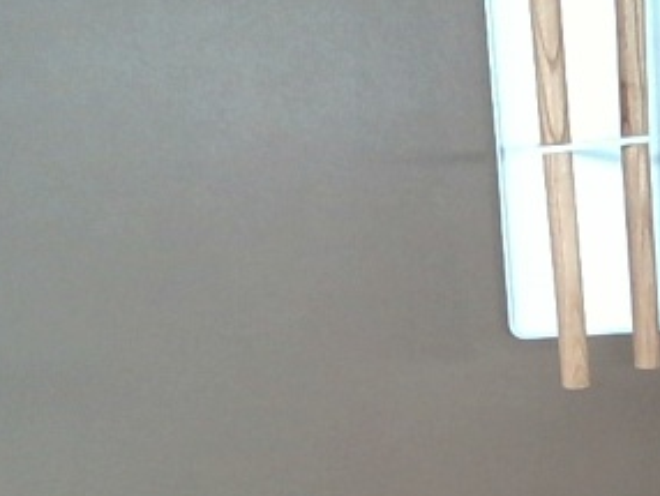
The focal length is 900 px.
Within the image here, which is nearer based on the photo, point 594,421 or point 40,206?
point 594,421

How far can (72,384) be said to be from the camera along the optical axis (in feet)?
2.124

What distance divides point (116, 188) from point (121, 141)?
30 mm

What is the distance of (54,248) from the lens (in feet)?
2.092

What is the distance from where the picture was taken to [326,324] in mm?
598

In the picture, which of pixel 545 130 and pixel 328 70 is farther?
pixel 328 70

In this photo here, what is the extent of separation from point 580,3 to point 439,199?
0.473 ft

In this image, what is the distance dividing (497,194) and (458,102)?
0.061m

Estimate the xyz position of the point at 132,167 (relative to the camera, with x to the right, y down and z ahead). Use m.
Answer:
(-0.123, -0.050, 0.617)

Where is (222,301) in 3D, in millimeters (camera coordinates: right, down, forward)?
(-68, 36, 613)

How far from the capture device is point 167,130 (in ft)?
1.996

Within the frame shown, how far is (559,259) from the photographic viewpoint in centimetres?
43.3

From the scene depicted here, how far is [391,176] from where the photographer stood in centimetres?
57.5

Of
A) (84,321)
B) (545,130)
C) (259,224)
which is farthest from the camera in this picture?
(84,321)

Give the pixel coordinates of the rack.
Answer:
[582,139]

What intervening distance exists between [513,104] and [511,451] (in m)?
0.224

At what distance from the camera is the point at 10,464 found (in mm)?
667

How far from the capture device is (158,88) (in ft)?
1.989
